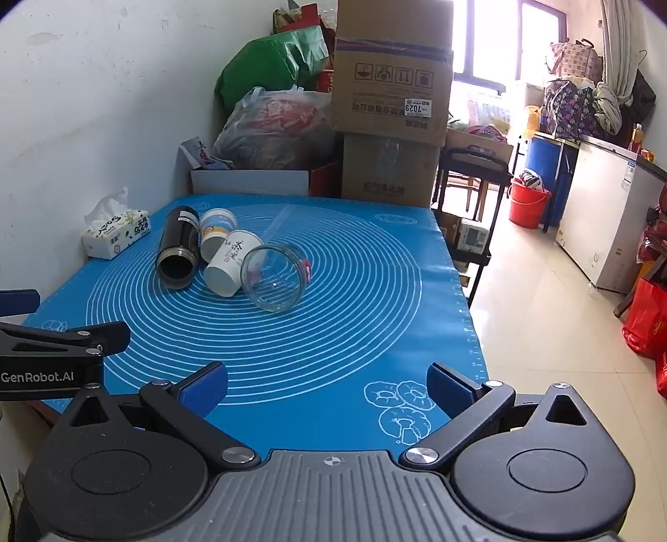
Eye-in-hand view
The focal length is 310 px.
The distance from the camera to the spot at [470, 78] is two hundred thirty-eight centimetres.
The distance from the camera to the spot at [450, 247] exceeds that to the spot at [156, 378] by fifty-nine centimetres.
Of the spot at [168, 345] and the spot at [283, 176], the camera is farther from the spot at [283, 176].
Measured in 3D, the distance from the spot at [444, 106] to the spot at [283, 176] is forty-two centimetres.
The distance between the lens and the spot at [444, 106] is fifty-five centimetres.
